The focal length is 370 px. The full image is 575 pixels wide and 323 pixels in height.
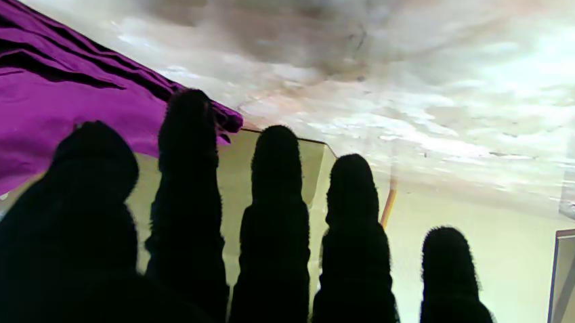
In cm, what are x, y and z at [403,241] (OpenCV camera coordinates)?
(21.1, 14.6, 68.9)

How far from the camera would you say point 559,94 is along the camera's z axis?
129 mm

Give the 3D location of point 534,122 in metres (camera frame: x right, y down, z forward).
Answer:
(0.105, -0.016, 0.166)

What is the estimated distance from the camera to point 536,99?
13.9 centimetres

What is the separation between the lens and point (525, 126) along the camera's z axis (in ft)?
0.57

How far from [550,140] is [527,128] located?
2.1cm

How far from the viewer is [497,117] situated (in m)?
0.17

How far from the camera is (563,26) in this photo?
0.09 m

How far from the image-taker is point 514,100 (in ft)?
0.47

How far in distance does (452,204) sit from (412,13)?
2.066ft

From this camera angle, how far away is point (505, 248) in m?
0.62

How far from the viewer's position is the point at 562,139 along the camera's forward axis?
0.593 feet

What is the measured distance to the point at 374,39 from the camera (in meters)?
0.12

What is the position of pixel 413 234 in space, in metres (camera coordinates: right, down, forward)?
(0.226, 0.132, 0.684)
